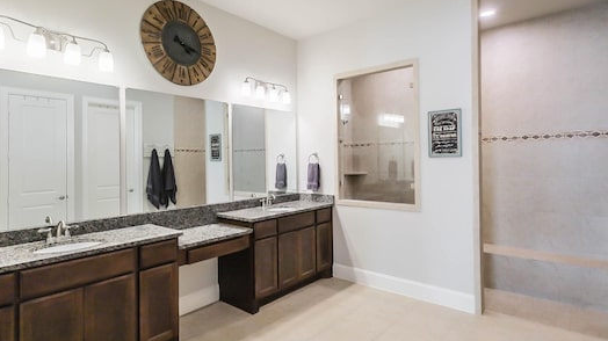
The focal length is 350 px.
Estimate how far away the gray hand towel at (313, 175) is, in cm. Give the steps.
Edges: (314, 163), (313, 191)
True span ≈ 33.6 cm
Span in the image = √((314 − 313)² + (191 − 163)²) = 28 px
Depth = focal length × true span / span in the image = 350 × 33.6 / 28 = 420.0 cm
